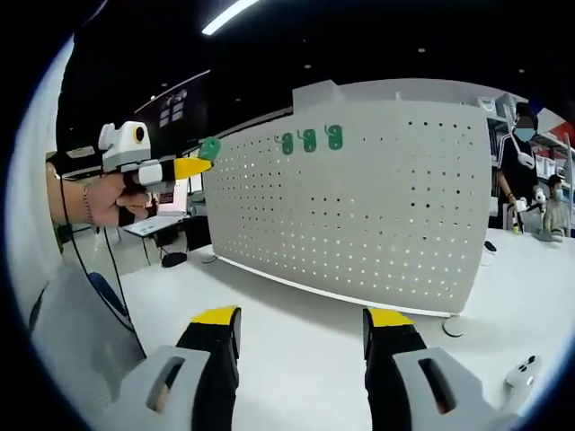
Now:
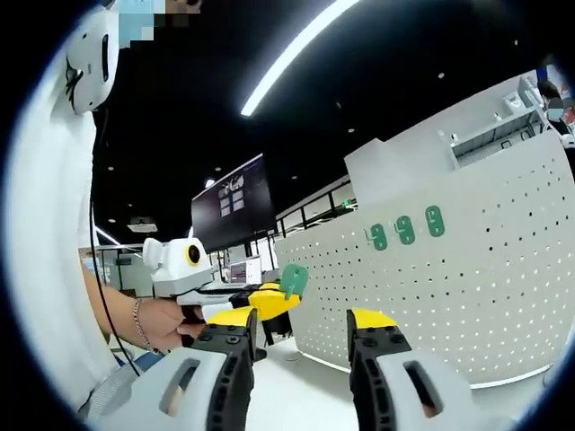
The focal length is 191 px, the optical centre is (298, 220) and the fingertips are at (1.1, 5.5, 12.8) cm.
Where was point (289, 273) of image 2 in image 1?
[207, 143]
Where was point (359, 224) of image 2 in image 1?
[274, 132]
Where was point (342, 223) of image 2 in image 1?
[260, 129]
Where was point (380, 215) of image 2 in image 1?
[292, 126]
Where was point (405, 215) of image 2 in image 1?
[312, 129]
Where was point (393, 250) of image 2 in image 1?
[297, 156]
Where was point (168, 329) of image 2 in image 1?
[109, 202]
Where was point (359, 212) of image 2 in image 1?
[276, 122]
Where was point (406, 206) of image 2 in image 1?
[314, 122]
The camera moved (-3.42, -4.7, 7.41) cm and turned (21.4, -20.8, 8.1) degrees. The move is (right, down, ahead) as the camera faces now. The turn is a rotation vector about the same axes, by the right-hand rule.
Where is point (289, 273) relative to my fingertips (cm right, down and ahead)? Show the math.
Match in image 1: (207, 143)
Lens distortion: too large to triangulate
Depth ≈ 18.4 cm
Right of the camera = (x − centre x) × depth ÷ focal length = (289 − 298) × 18.4 ÷ 191 = -0.9 cm
Down from the camera = (y − centre y) × depth ÷ focal length = (273 − 220) × 18.4 ÷ 191 = 5.1 cm
Offset = (right, down, depth) − fingertips = (-0.9, 5.1, 18.4) − (1.1, 5.5, 12.8) = (-2.0, -0.4, 5.6) cm
Between the fingers? no
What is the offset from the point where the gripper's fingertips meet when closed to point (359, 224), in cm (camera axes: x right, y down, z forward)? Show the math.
Match in image 1: (274, 132)
Lens distortion: too large to triangulate
Depth ≈ 33.3 cm
Right of the camera ≈ 11.1 cm
Down from the camera ≈ 0.8 cm
Offset = (right, down, depth) − fingertips = (11.1, 0.8, 33.3) − (1.1, 5.5, 12.8) = (10.0, -4.7, 20.5) cm
Between the fingers? no
